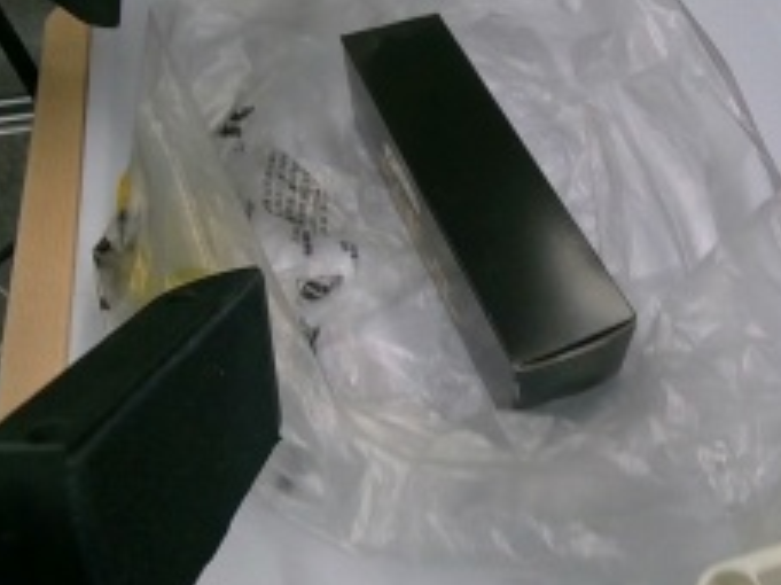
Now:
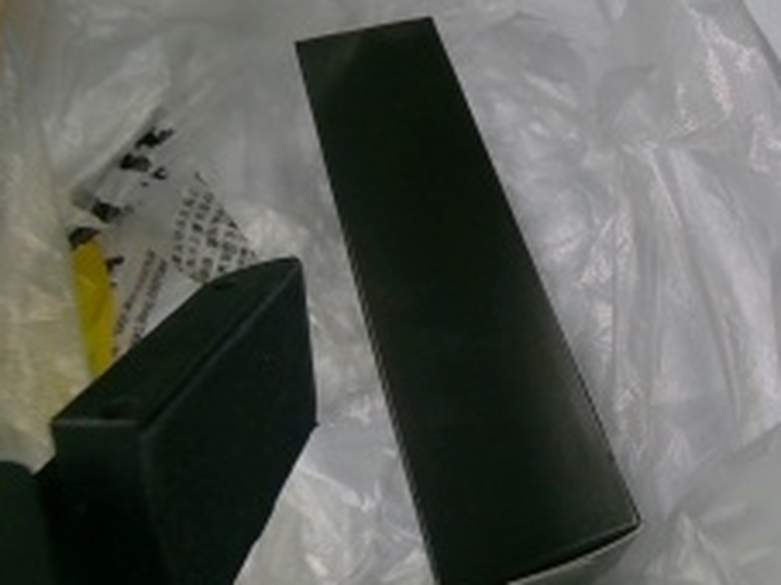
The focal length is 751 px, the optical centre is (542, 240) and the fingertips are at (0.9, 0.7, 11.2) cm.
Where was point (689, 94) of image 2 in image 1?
[637, 46]
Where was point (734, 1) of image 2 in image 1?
out of view
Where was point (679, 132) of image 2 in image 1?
[633, 72]
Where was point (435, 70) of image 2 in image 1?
[447, 49]
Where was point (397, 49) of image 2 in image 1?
[416, 37]
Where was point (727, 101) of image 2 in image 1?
[663, 47]
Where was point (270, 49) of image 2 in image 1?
[316, 45]
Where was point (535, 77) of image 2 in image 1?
[512, 59]
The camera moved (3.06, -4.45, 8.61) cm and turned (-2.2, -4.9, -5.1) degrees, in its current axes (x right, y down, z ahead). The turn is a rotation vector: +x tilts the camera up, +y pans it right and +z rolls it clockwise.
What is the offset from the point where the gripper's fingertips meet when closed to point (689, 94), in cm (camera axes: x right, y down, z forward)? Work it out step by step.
Same point in image 1: (637, 46)
Lens distortion: small
Without the rotation = (637, 46) rotated by (2.2, 4.9, 5.1) degrees = (723, 24)
Shift in y = 24 - 94 = -70 px
Pixels from centre = 24 - 240 = -216 px
Depth = (focal length * move down - pixels from centre * move ahead) / shift = (751 * (-4.45) - (-216) * 8.61) / (-70) = (-3341.95 - (-1859.76)) / (-70) = -1482.19 / (-70) = 21.2 cm
Right of the camera = (x - centre x) * depth / focal length = (689 - 542) * 21.2 / 751 = 4.1 cm
Down from the camera = (y - centre y) * depth / focal length = (94 - 240) * 21.2 / 751 = -4.1 cm
From the fingertips = (right, down, depth) - fingertips = (4.1, -4.1, 21.2) - (0.9, 0.7, 11.2) = (3.2, -4.8, 10.0) cm
If I closed now, would that point be between the fingertips? no
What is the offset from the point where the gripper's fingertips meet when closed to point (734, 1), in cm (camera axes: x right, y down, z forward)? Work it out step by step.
Same point in image 1: out of view, so can't triangulate
Depth by eye ~ 21.2 cm
Right of the camera = (x - centre x) * depth / focal length = (734 - 542) * 21.2 / 751 = 5.4 cm
Down from the camera = (y - centre y) * depth / focal length = (1 - 240) * 21.2 / 751 = -6.7 cm
From the fingertips = (right, down, depth) - fingertips = (5.4, -6.7, 21.2) - (0.9, 0.7, 11.2) = (4.5, -7.4, 10.0) cm
If I closed now, would that point be between the fingertips? no
